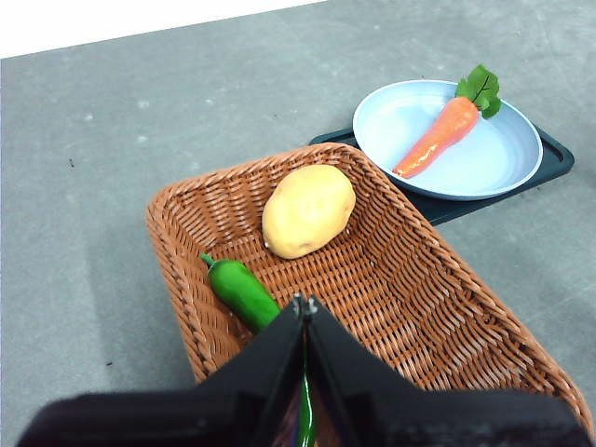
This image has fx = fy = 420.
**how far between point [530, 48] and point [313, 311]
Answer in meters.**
0.731 meters

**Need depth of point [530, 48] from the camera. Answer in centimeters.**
67.8 centimeters

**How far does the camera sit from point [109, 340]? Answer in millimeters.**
326 millimeters

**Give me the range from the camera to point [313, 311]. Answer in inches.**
4.6 inches

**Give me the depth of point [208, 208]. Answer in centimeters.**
36.7 centimeters

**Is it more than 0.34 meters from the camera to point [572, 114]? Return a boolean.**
true

